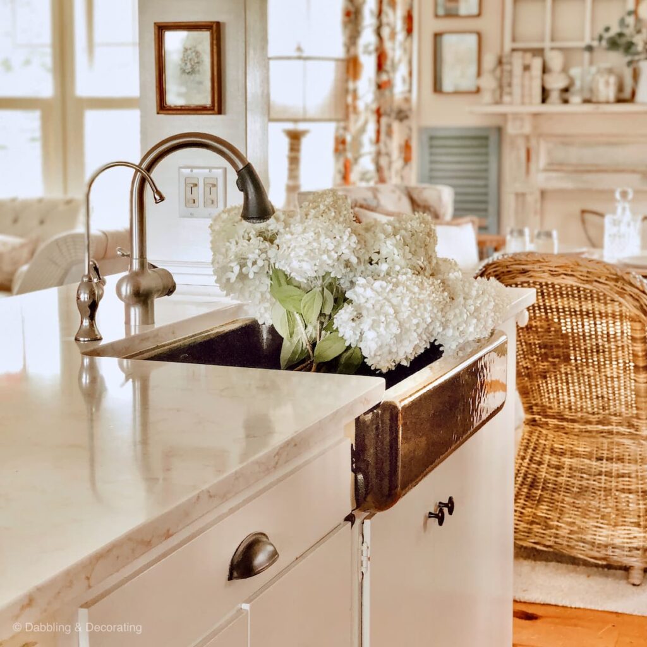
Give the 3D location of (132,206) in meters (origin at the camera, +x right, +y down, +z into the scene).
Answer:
(-0.34, -0.21, 1.74)

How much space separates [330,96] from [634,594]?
358 centimetres

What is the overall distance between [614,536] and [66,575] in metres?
2.37

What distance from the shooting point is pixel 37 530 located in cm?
79

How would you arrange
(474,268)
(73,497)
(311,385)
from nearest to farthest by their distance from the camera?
(73,497)
(311,385)
(474,268)

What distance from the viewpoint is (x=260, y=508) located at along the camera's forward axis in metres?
1.02

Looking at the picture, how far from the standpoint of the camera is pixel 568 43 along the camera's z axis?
22.8 ft

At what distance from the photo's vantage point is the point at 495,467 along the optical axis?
6.59ft

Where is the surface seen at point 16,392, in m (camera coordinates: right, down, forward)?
(-0.40, 0.09, 1.27)

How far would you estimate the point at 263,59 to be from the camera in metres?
2.34

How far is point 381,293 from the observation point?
1450 mm

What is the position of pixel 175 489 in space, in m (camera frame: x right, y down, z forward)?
(-0.13, 0.15, 0.89)

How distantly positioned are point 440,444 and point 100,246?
2.79 m

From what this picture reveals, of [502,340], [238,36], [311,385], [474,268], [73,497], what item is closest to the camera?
[73,497]

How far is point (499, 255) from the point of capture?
2834mm

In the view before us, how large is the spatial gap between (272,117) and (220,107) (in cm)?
302

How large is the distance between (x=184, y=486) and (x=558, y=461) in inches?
87.4

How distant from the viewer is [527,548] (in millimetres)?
3105

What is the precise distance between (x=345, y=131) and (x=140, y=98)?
4573 millimetres

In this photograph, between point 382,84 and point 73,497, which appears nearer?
point 73,497

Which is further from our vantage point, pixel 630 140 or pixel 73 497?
pixel 630 140

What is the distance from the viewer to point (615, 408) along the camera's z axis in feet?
9.21
